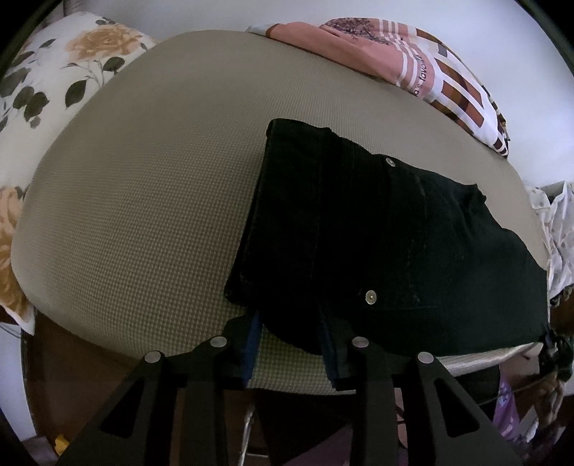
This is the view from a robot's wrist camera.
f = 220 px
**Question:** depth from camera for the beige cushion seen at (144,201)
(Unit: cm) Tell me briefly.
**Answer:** From the lens, the beige cushion seen at (144,201) is about 15.5cm away.

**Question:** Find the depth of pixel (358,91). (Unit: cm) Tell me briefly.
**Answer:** Pixel (358,91) sits 28.5cm from the camera.

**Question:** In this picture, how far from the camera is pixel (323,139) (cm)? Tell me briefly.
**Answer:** The distance from the camera to pixel (323,139) is 15.6cm.

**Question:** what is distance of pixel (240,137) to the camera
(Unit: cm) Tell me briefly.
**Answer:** From where the picture was taken, pixel (240,137) is about 19.7cm away.

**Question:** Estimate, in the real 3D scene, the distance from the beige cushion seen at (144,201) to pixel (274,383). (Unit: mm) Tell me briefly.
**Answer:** Between the beige cushion seen at (144,201) and pixel (274,383), the distance is 176mm.

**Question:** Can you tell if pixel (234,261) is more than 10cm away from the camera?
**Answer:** yes

